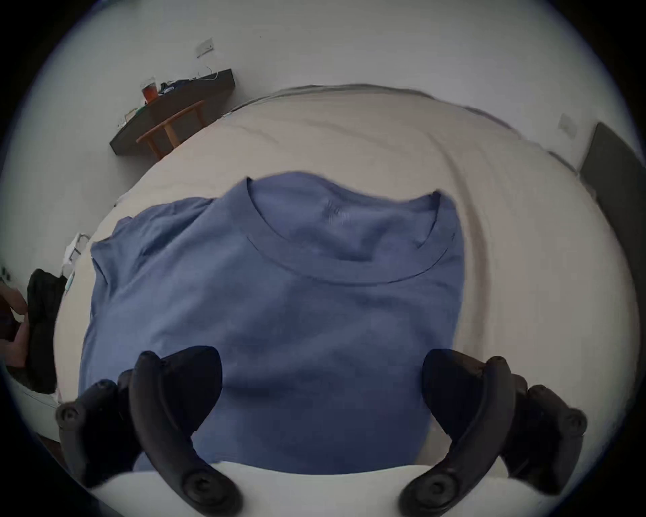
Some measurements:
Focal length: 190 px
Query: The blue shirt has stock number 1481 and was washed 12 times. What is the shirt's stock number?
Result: The shirt's stock number is 1481.
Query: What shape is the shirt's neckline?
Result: The neckline is rounded.
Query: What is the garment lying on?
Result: It is lying on a bed with a cream-colored cover.
Query: Need depth of the spot at <400, 186> from the camera.
Result: about 0.180 m
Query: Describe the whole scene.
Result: A blue shirt lies on a pale bed, with two black gripper jaws in the foreground. Behind the bed are a plain light wall and a dark desk with a wooden chair. Part of a person is visible at the left edge.
Query: Give the depth of the collar near <349, 273> relative to the camera.
Result: about 0.118 m
